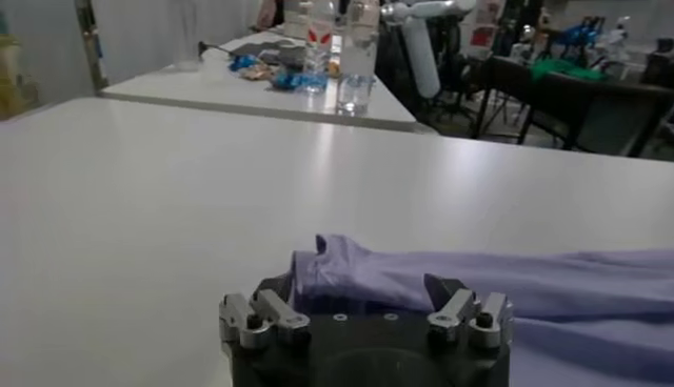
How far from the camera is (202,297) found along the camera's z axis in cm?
23.5

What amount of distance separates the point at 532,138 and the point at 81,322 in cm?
399.4

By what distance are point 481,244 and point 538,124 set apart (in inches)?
120.51

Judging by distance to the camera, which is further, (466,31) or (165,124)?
(466,31)

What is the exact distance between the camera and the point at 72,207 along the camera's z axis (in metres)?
0.306

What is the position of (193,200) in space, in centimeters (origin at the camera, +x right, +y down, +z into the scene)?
(-14.1, 0.1, 33.9)

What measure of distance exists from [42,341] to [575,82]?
99.42 inches

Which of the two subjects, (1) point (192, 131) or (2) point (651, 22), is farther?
(2) point (651, 22)

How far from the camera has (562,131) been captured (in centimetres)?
248.6

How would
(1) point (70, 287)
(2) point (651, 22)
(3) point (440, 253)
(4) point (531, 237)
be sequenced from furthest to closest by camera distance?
(2) point (651, 22) → (4) point (531, 237) → (3) point (440, 253) → (1) point (70, 287)

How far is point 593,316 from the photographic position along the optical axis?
9.87 inches

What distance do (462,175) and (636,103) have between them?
237.8 centimetres

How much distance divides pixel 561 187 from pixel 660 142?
15.651 ft

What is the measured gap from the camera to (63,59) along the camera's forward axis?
643mm

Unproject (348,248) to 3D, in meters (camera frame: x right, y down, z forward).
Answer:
(0.008, 0.039, 0.272)

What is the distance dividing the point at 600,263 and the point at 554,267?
53mm

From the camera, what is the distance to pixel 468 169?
0.490 metres

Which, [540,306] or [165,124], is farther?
[165,124]

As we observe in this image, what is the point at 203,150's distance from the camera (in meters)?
0.444

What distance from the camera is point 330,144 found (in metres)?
0.513

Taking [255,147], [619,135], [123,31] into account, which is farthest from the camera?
[619,135]

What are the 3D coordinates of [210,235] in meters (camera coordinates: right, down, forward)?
(-0.109, 0.031, 0.296)

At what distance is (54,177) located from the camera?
34.8 centimetres
